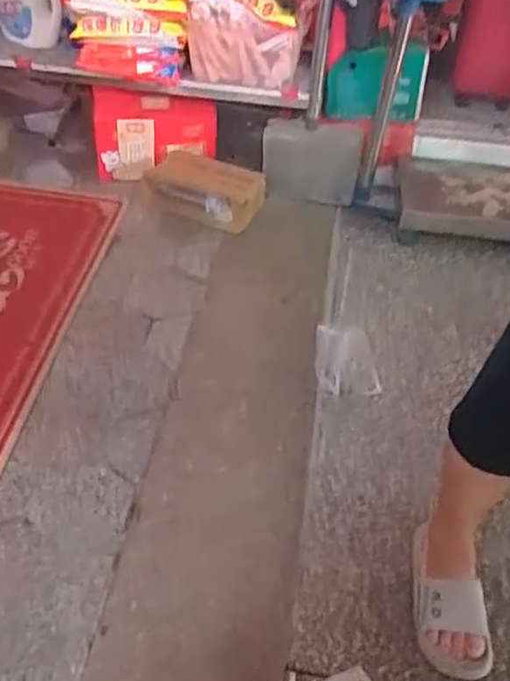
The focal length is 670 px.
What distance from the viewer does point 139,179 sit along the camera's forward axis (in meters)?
1.97

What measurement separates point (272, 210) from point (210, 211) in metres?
0.18

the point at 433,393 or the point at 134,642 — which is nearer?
the point at 134,642

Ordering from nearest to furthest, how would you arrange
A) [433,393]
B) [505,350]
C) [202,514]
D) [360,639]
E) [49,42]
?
[505,350]
[360,639]
[202,514]
[433,393]
[49,42]

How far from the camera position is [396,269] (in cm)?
182.1

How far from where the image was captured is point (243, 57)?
5.601 ft

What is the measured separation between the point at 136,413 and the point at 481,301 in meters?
0.90

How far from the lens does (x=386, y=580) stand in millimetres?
1098

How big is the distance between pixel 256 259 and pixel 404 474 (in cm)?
70.8

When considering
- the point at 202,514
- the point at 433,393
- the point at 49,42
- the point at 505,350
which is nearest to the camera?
the point at 505,350

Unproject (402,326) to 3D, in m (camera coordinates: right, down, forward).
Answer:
(0.343, -0.030, 1.585)

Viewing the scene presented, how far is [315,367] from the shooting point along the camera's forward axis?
140.8cm

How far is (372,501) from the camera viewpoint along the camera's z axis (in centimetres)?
121.2

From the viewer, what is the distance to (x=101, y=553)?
3.510 ft

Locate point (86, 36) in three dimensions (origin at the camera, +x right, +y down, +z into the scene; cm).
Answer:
(-42.4, -75.5, 175.4)

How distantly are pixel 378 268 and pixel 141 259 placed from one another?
629mm

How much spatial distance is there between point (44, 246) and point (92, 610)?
3.344 feet

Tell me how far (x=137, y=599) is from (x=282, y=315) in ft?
2.42

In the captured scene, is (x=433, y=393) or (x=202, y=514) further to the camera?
(x=433, y=393)

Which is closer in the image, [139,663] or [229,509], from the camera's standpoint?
[139,663]

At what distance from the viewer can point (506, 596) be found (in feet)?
3.62

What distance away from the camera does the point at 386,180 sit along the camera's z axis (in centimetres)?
204.2

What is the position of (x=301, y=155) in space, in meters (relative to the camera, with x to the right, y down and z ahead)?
(0.127, -0.501, 1.896)
